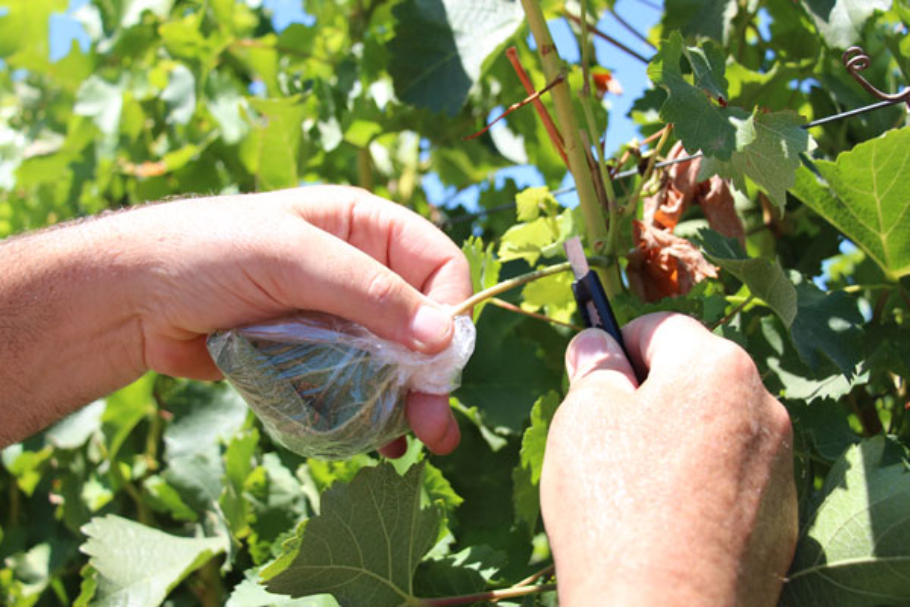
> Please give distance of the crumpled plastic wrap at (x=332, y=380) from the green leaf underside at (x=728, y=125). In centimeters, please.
22.3 cm
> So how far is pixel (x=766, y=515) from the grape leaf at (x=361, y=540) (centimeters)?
22.2 cm
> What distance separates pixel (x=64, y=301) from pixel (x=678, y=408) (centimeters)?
33.9 cm
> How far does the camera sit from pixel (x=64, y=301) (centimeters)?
73.1 cm
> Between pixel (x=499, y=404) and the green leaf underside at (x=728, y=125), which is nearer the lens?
the green leaf underside at (x=728, y=125)
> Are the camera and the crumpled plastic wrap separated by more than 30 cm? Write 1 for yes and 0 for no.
1
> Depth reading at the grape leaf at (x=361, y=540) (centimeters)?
70.0 cm
